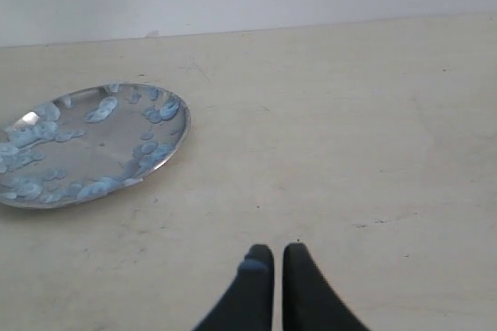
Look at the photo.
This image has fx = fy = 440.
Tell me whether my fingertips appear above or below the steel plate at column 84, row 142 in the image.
below
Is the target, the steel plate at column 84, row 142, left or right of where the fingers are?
left
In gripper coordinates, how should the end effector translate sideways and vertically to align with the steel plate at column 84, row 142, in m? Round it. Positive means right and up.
-0.20, -0.08
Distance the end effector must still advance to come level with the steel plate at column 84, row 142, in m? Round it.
0.35
